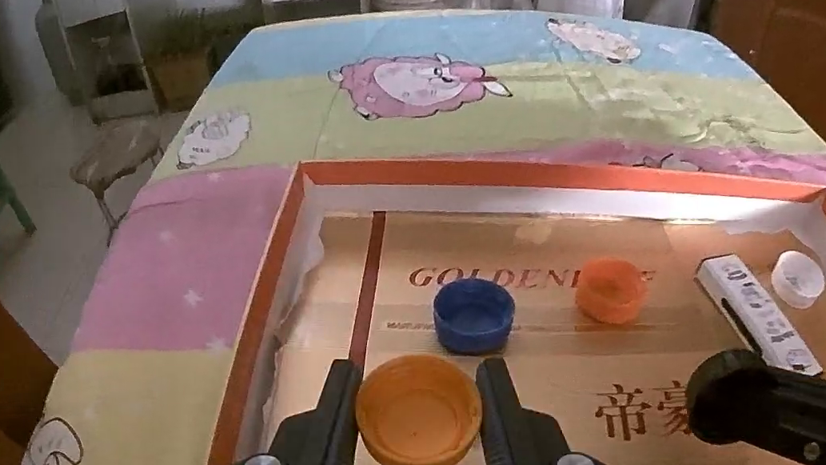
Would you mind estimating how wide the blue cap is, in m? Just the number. 0.030
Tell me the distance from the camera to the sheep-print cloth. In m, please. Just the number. 0.347
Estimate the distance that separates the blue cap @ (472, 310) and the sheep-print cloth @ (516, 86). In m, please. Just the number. 0.223
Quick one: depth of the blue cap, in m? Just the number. 0.185
